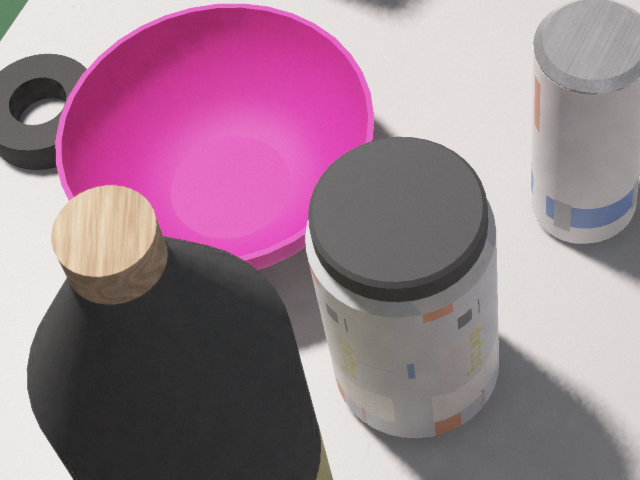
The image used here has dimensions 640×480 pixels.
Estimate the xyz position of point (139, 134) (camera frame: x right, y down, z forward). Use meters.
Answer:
(-0.097, -0.056, 0.808)

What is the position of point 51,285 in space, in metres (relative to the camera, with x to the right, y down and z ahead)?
(-0.139, 0.024, 0.784)

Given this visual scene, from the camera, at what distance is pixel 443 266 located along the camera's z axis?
0.596 m

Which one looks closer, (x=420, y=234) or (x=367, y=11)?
(x=420, y=234)

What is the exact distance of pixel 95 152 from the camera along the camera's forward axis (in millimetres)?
787

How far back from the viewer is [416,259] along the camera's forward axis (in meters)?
0.599

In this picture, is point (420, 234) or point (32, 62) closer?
point (420, 234)

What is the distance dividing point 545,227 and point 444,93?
0.343 ft

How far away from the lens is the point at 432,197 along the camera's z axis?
0.614 metres

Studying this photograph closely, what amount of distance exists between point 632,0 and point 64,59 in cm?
31.7

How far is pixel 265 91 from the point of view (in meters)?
0.814

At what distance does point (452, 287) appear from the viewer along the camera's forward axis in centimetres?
60.9

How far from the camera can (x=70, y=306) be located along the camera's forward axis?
44.5 centimetres

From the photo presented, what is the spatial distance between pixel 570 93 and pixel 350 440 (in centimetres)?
19.6

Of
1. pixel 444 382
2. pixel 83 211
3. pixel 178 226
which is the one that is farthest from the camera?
pixel 178 226

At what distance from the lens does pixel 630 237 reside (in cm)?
76.1

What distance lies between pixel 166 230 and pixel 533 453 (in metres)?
0.223

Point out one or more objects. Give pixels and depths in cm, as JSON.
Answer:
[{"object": "can", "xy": [586, 120], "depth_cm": 66.8}, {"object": "jar", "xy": [406, 284], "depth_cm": 59.5}]
